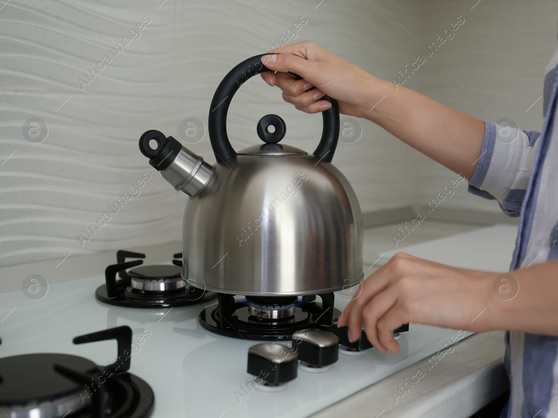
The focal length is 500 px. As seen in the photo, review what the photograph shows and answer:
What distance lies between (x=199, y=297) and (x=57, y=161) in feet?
1.19

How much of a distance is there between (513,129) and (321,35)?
75cm

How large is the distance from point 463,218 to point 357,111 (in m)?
1.02

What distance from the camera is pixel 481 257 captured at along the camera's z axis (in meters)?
1.06

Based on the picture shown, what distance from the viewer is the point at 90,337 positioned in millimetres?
448

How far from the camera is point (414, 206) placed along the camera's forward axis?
177 cm

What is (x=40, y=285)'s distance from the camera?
850mm

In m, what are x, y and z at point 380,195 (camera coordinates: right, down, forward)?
(0.33, -0.04, 1.62)

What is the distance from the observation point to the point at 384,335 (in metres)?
0.51

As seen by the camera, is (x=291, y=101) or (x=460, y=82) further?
(x=460, y=82)

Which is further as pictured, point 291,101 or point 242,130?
point 242,130

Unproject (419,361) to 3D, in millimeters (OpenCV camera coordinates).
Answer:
(160, 174, 576)

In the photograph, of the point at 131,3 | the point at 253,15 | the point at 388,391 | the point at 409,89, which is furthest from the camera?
the point at 253,15

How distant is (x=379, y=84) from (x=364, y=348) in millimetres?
376

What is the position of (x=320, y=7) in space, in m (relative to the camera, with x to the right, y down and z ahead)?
(0.11, -0.54, 1.33)

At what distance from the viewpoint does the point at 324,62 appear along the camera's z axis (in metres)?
0.69

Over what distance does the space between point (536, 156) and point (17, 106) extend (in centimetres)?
76

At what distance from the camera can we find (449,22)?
163cm

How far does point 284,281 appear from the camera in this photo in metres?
0.58

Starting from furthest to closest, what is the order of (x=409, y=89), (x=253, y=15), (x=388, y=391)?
(x=253, y=15), (x=409, y=89), (x=388, y=391)

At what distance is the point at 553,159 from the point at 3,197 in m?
0.79

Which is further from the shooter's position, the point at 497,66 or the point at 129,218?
the point at 497,66

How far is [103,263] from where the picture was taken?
0.95 meters
